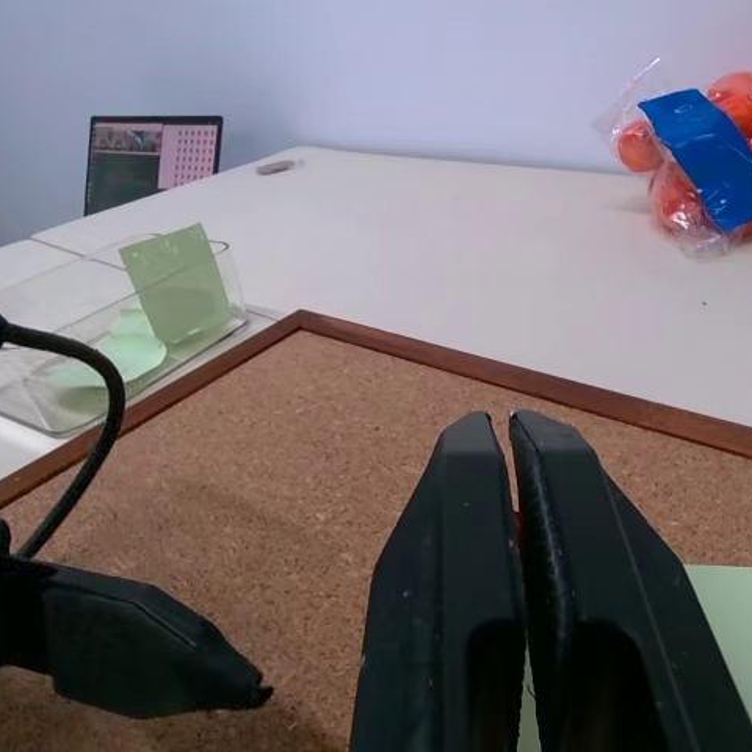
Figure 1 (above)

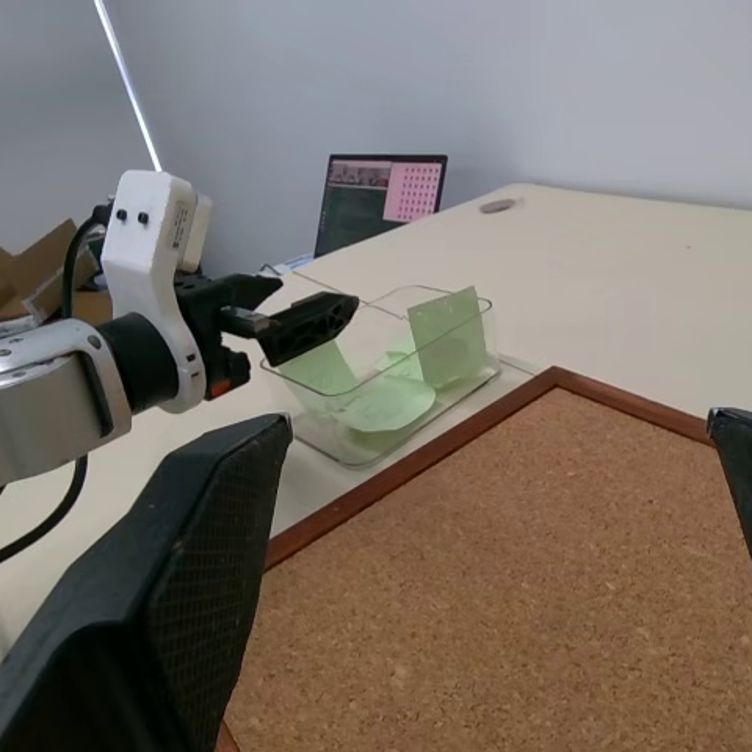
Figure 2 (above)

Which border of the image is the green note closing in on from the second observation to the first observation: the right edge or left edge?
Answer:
left edge
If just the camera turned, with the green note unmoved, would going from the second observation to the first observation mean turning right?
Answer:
yes
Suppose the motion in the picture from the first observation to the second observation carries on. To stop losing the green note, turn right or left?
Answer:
right
